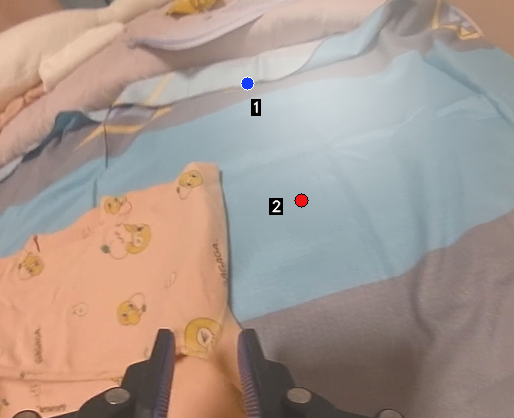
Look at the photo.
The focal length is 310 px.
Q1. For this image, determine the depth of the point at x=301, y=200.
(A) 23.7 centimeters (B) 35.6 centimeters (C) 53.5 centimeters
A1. (A) 23.7 centimeters

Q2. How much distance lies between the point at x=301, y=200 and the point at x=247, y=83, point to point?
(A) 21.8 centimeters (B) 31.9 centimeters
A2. (A) 21.8 centimeters

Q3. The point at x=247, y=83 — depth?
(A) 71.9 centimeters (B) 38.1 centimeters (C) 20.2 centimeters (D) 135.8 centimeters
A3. (B) 38.1 centimeters

